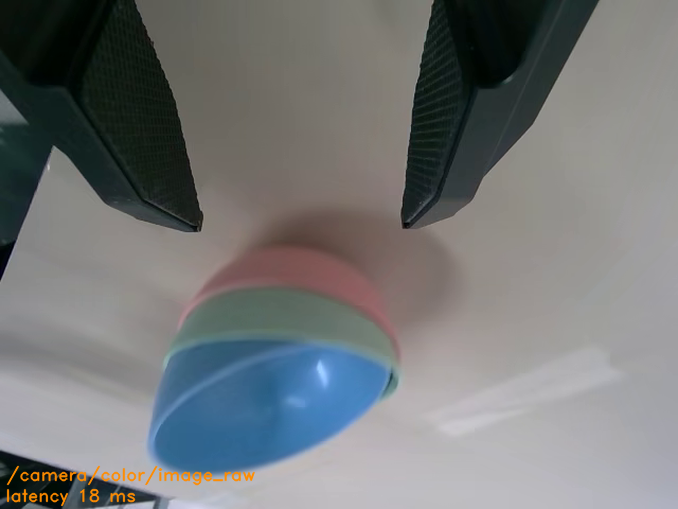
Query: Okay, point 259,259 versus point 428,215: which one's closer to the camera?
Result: Point 428,215
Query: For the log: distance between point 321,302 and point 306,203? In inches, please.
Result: 2.4in
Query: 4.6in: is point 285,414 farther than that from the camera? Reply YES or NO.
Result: YES
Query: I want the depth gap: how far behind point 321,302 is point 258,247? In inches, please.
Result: 2.2in
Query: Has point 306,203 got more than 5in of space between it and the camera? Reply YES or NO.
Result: YES
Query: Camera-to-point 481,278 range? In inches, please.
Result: 10.5in
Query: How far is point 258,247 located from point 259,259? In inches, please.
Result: 1.4in
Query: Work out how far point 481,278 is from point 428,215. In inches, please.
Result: 7.7in
